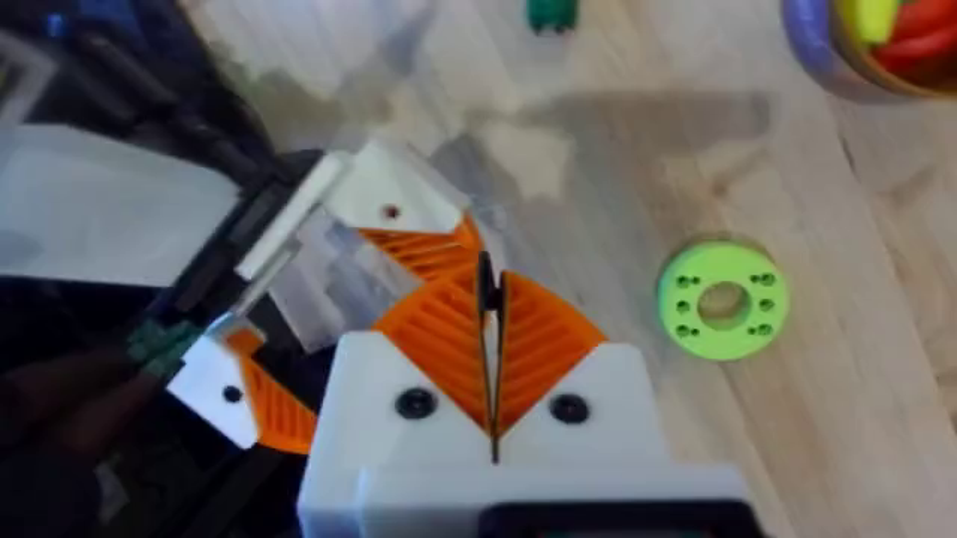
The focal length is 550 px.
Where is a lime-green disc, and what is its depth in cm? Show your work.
Pixel: (715, 266)
Edges: (660, 301), (788, 301)
Apparent size = 788 − 660 = 128 px
Real size ≈ 8.8 cm
Distance from the camera = focal length × real size ÷ apparent size = 550 × 8.8 ÷ 128 = 37.8 cm
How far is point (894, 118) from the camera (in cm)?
36.5
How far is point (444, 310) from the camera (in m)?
0.17
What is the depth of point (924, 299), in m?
0.39
